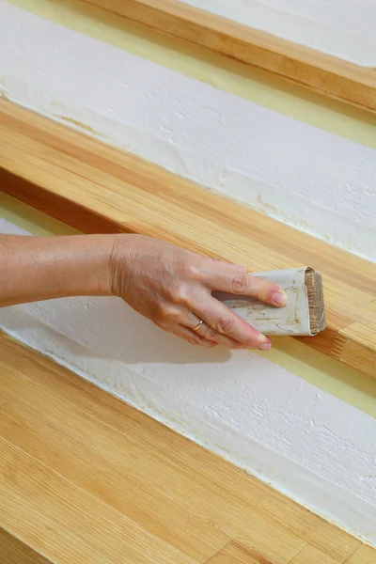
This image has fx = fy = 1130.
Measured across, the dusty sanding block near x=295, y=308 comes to 0.066 meters.
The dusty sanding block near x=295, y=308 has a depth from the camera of 1.155 meters.
